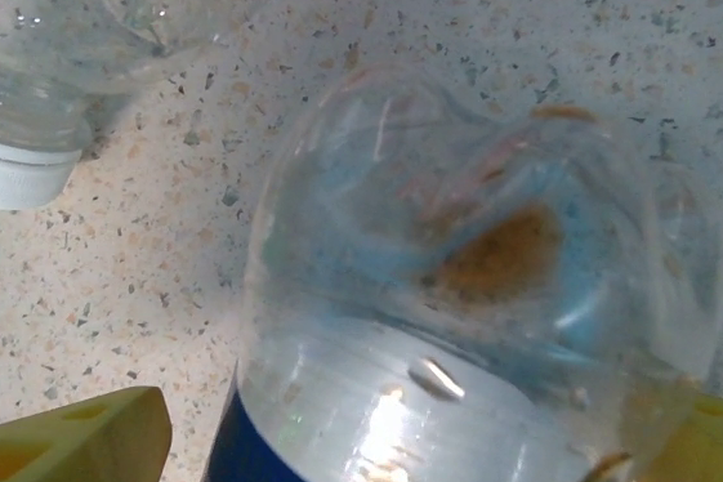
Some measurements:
If a reach ended at the blue-labelled bottle @ column 483, row 297 instead of the white cap @ column 14, row 178, which way must the arm go to fix it, right or left?
left
Is the statement 'the white cap @ column 14, row 178 is to the left of the gripper, as the camera sees it' true or false?
true
